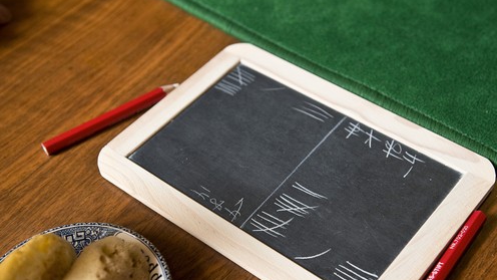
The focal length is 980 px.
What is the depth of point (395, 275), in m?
0.514
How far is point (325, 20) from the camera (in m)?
0.658
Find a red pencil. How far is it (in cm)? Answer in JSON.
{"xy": [105, 119], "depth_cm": 59.3}
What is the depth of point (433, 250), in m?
0.522
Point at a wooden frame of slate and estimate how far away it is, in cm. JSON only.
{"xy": [300, 183], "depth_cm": 55.4}
